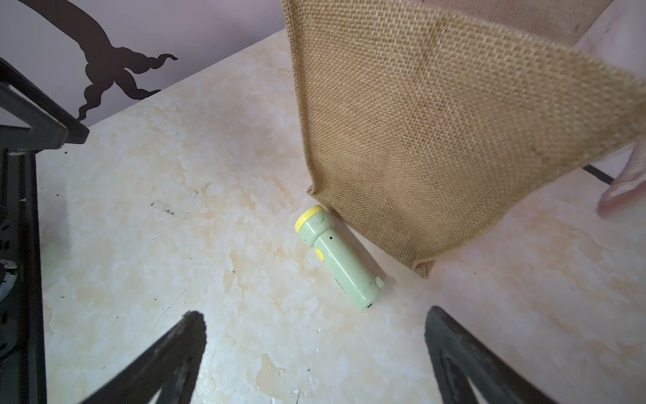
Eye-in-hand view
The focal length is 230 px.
### Is the bag @ (436, 122) less or more of a hazard to an arm working on the left side of the view than to one on the right?
Less.

### To push the bag @ (436, 122) off the nearer of the photo's left and right edges, which side of it do I poke, right or left?
Left.

